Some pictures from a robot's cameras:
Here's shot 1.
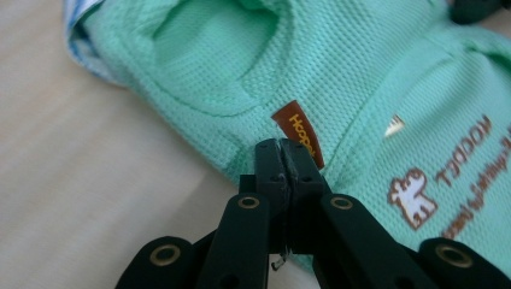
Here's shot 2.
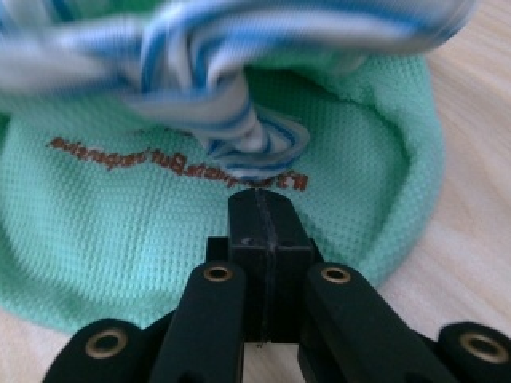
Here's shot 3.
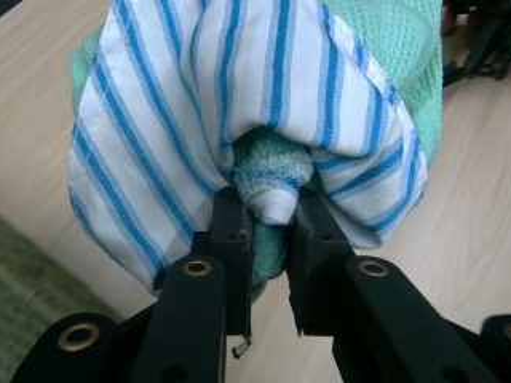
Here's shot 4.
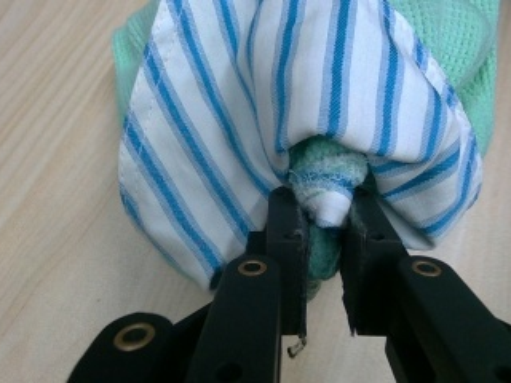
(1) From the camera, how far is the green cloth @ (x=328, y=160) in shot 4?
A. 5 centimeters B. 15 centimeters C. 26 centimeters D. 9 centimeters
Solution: D. 9 centimeters
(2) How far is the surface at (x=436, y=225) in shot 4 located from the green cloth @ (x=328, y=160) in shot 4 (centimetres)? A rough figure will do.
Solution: 4 centimeters
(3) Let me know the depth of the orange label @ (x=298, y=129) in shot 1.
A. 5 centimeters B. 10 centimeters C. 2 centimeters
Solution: B. 10 centimeters
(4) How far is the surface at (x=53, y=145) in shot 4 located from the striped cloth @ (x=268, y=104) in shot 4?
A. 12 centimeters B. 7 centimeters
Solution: A. 12 centimeters
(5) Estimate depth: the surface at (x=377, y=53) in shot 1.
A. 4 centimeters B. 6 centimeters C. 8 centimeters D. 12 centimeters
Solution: D. 12 centimeters
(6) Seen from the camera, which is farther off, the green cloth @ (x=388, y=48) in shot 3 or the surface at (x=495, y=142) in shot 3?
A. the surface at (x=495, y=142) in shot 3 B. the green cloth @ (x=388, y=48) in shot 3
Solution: A. the surface at (x=495, y=142) in shot 3
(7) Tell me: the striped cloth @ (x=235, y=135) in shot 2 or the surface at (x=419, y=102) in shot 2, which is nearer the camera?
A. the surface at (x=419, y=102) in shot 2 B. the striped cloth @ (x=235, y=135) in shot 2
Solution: B. the striped cloth @ (x=235, y=135) in shot 2
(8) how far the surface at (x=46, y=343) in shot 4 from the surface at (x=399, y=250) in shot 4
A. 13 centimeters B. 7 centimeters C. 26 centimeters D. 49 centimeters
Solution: A. 13 centimeters
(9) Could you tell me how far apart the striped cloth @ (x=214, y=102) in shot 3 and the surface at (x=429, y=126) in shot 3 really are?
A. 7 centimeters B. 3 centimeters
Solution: A. 7 centimeters
